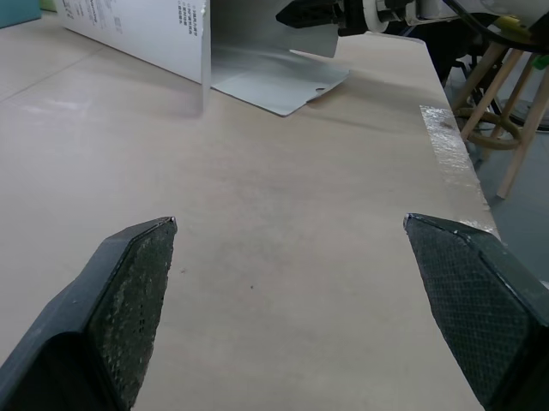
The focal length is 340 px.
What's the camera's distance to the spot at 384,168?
268 millimeters.
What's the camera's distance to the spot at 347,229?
210 millimeters.
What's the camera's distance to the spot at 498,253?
69 millimeters.
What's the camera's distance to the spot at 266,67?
390 millimeters.
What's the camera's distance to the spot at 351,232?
208 millimeters.
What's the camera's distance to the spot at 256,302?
165 millimeters.
